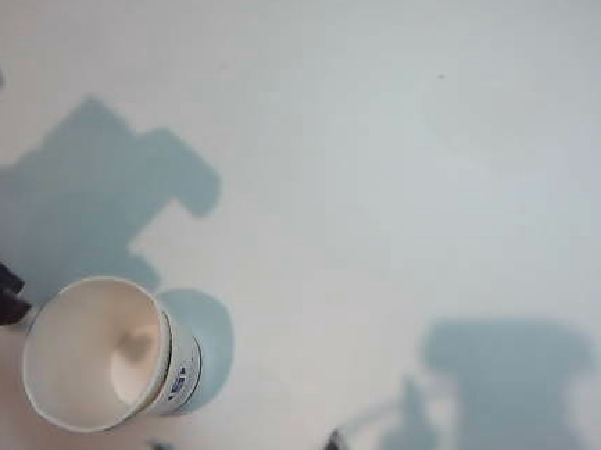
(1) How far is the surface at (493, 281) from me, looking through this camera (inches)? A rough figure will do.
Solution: 15 in.
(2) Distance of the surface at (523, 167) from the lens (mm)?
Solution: 407 mm.
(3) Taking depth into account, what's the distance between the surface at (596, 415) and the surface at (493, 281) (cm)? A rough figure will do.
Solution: 9 cm.
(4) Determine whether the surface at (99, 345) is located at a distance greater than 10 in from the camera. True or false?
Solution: True.
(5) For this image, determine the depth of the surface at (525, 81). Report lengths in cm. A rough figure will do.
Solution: 42 cm.
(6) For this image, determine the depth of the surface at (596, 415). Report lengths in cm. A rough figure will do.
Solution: 36 cm.
